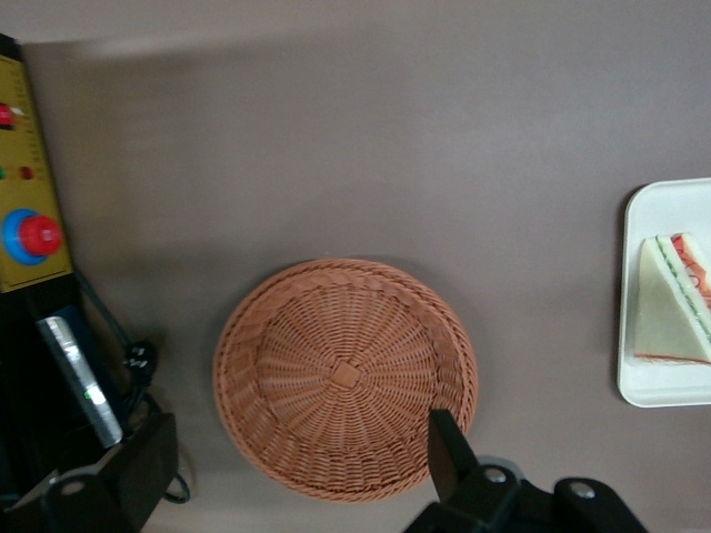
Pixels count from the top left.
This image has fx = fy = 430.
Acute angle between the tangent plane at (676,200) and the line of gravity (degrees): 89
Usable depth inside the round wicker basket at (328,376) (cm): 4.4
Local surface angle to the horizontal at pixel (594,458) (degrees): 0
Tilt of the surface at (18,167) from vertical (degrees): 2
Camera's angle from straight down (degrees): 12
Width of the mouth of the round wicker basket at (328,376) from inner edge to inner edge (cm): 27.4
